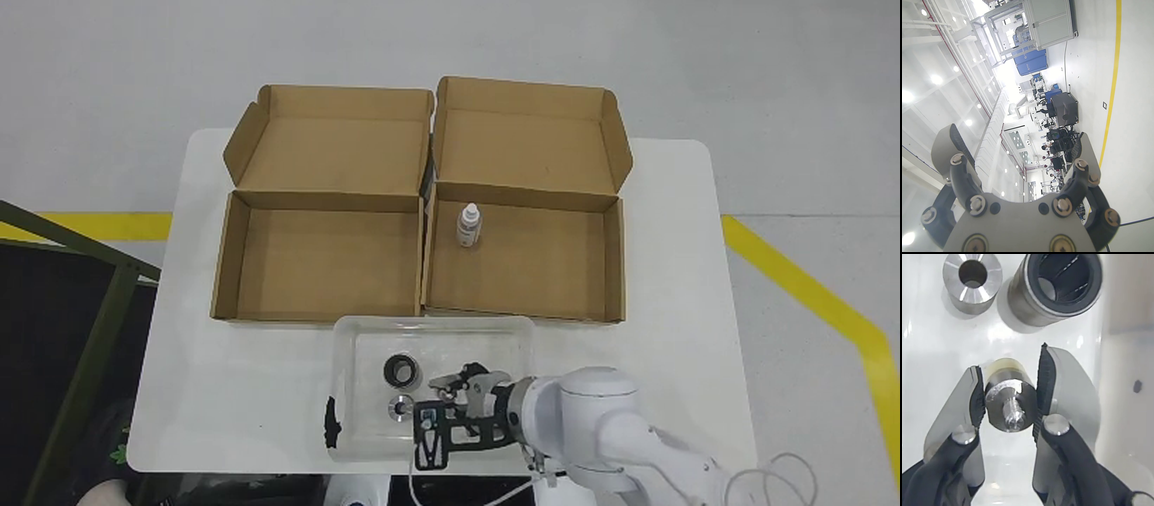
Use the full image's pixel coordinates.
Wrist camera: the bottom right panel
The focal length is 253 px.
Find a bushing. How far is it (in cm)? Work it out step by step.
Location: (971, 280)
Edge pixels: (943, 279), (1002, 279)
Size in pixels = 1002 − 943 = 59 px
Physical size ≈ 3.7 cm
Distance from the camera = focal length × physical size ÷ size in pixels = 253 × 3.7 ÷ 59 = 15.9 cm
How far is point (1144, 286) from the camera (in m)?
0.180
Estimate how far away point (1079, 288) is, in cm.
16.8
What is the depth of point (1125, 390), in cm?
19.9
